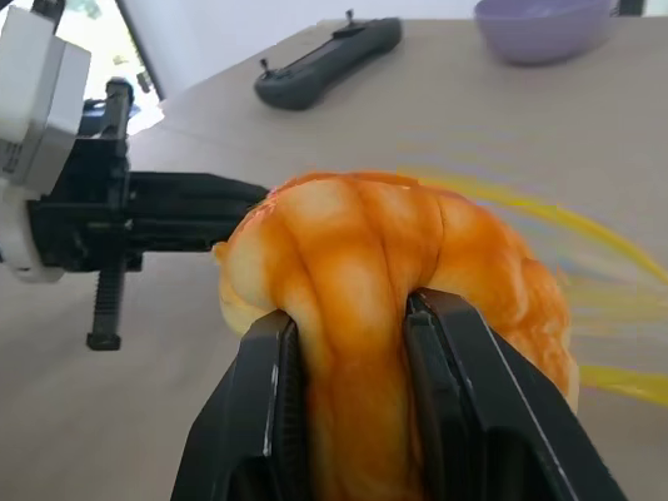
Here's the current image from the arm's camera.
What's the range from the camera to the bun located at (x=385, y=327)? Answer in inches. 3.1 inches
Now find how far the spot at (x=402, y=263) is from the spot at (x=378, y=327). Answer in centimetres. 1.5 centimetres
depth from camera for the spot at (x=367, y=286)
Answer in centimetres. 8.1 centimetres
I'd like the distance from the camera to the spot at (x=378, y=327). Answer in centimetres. 7.8 centimetres
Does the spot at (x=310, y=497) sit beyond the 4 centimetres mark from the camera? yes
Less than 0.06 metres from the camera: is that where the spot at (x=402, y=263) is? no
